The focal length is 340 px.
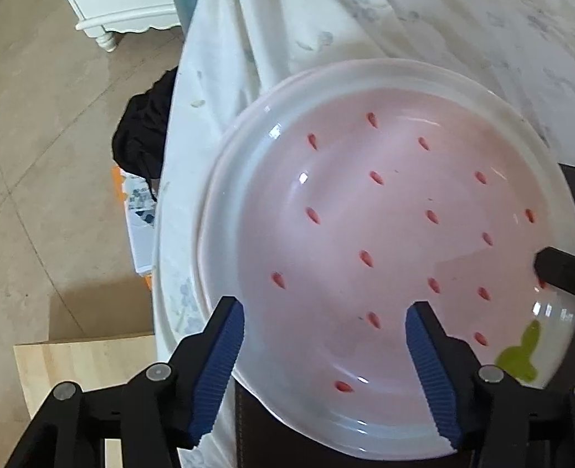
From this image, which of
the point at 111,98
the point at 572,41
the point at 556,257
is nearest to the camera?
the point at 556,257

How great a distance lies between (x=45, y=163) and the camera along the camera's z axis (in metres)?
0.678

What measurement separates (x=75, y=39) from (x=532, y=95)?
109.5cm

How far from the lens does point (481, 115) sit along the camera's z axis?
6.23 inches

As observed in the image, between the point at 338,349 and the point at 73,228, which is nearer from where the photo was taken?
the point at 338,349

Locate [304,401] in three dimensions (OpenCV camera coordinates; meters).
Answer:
(0.006, 0.075, 0.139)

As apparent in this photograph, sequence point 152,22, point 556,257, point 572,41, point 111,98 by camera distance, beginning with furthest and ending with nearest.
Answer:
1. point 111,98
2. point 152,22
3. point 572,41
4. point 556,257

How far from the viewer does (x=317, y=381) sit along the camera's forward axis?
0.145 m

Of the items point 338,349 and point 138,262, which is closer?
point 338,349

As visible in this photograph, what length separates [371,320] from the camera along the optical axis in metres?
0.158

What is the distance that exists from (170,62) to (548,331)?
851mm

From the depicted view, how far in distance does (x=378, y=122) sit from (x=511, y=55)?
0.180 m

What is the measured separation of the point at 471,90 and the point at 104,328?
0.713 m

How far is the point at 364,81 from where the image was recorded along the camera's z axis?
0.156 meters

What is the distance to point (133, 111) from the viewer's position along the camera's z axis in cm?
41.2

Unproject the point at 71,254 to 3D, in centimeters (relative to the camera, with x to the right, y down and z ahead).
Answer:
(-47.5, 4.8, 63.9)

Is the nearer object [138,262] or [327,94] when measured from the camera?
[327,94]

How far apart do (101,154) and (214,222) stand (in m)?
0.685

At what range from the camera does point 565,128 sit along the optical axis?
0.209 m

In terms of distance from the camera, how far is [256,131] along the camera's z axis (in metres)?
0.150

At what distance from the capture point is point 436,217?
6.61 inches

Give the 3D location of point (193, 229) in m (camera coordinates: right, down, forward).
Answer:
(-0.041, -0.002, 0.145)

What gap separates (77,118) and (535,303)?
3.002 feet
